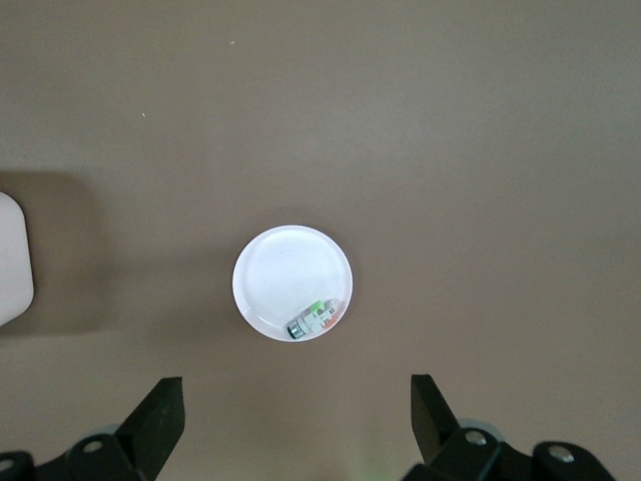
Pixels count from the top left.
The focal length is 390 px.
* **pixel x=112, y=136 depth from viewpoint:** 57.2 cm
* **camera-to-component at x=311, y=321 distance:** 58.9 cm
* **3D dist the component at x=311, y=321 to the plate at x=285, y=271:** 8.8 cm
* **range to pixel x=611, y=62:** 57.8 cm
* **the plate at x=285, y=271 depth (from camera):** 61.0 cm
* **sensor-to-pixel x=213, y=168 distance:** 58.5 cm
